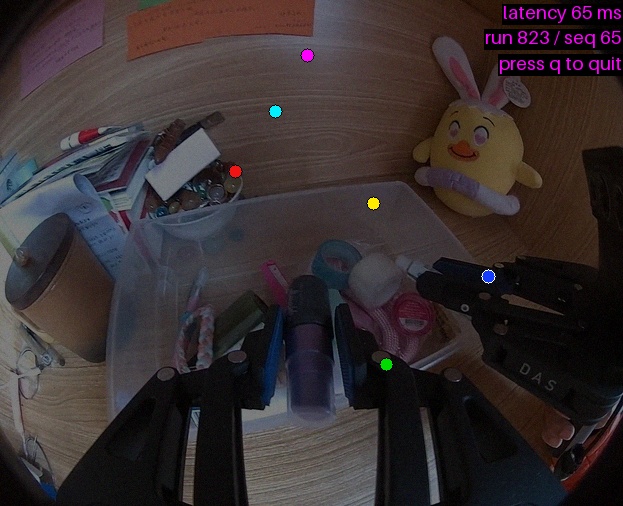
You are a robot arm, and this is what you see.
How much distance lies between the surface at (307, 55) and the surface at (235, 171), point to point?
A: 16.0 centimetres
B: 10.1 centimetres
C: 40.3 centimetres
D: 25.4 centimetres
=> A
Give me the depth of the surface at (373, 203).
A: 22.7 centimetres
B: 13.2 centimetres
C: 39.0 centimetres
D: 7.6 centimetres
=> A
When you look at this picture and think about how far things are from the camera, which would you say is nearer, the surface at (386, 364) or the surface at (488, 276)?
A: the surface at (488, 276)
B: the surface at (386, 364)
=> B
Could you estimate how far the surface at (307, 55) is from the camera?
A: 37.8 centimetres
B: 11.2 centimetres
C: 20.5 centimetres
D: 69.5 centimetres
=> C
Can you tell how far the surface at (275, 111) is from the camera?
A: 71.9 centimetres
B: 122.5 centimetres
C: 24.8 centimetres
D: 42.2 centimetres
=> C
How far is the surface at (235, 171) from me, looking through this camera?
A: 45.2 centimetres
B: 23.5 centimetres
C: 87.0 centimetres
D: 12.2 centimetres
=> B
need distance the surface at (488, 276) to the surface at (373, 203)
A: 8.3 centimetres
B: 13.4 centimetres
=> B
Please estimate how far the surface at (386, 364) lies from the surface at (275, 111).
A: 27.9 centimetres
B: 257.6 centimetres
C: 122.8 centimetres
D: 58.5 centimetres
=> A
